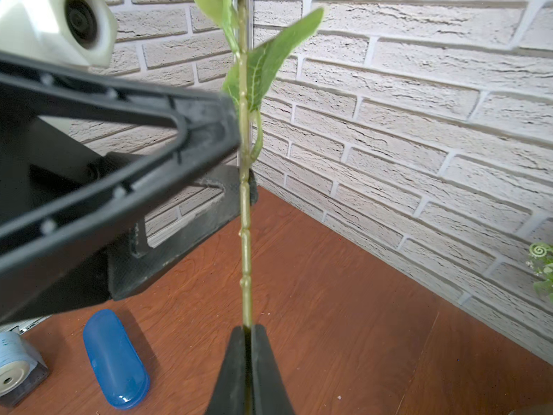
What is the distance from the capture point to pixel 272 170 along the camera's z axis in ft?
2.386

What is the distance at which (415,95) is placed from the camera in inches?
16.92

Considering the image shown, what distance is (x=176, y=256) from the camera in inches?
3.72

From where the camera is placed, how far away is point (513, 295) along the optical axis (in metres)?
0.475

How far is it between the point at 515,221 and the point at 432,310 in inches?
7.77

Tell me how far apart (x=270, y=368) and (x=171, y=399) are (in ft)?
1.287

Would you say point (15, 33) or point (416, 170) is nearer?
point (15, 33)

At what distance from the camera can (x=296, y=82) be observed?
0.552m

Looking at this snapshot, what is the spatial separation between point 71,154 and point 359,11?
0.493 m

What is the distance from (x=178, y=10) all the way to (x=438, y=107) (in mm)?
490

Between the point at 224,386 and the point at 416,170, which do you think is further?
the point at 416,170

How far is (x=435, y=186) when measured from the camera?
1.560 feet

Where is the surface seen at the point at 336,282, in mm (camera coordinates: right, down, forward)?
(123, 148, 528)

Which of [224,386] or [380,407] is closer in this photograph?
[224,386]

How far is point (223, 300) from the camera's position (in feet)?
1.542

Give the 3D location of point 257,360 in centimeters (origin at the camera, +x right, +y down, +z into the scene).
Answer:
(-0.6, 4.3, 7.3)

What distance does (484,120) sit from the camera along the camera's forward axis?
15.51 inches

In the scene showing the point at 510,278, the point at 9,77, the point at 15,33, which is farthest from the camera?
the point at 510,278

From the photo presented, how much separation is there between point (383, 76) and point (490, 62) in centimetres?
13.6

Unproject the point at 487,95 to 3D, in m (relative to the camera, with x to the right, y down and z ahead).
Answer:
(0.297, -0.149, 0.379)

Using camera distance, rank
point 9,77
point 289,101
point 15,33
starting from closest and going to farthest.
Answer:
point 9,77 → point 15,33 → point 289,101

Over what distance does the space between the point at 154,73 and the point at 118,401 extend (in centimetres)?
52.3

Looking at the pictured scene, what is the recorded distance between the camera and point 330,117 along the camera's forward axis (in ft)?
1.773
